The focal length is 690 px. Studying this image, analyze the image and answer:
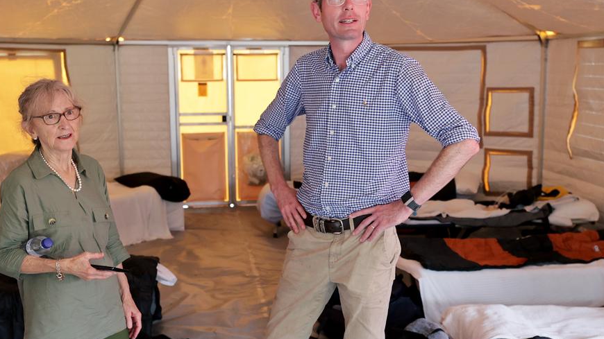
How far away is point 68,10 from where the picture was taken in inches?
225

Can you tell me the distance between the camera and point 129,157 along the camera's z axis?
7.26 m

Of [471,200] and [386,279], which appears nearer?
[386,279]

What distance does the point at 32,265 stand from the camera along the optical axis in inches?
78.7

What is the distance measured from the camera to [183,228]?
21.4 feet

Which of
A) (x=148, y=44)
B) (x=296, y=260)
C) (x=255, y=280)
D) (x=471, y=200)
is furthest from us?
(x=148, y=44)

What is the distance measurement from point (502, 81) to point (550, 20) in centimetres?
116

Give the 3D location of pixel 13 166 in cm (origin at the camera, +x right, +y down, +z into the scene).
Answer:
(-242, -3, 580)

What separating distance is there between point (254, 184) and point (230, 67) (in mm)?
1285

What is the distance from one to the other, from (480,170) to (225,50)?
9.59 feet

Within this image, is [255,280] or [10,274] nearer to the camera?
[10,274]

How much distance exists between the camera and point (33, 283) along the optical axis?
2114 mm

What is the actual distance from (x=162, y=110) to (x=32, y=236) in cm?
532

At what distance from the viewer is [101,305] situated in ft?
7.12

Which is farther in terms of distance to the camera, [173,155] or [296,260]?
[173,155]

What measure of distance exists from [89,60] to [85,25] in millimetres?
632

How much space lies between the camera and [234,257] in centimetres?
560

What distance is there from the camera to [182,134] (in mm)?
7446

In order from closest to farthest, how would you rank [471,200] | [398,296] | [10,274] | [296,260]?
[10,274]
[296,260]
[398,296]
[471,200]

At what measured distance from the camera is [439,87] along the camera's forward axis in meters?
6.67

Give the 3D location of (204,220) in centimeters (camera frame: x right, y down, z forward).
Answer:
(-99, 51, 698)

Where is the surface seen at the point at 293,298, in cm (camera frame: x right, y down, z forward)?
(-3, 44, 238)

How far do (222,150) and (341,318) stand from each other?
4037 mm
